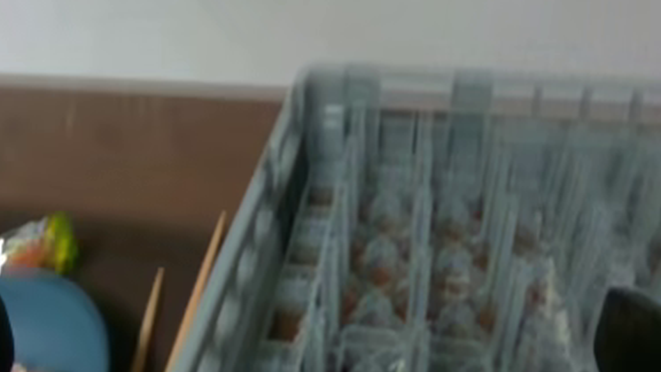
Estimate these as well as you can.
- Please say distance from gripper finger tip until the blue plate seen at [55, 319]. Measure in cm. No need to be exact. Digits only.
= 33
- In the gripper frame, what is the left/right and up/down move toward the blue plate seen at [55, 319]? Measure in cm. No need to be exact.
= left 16, down 19
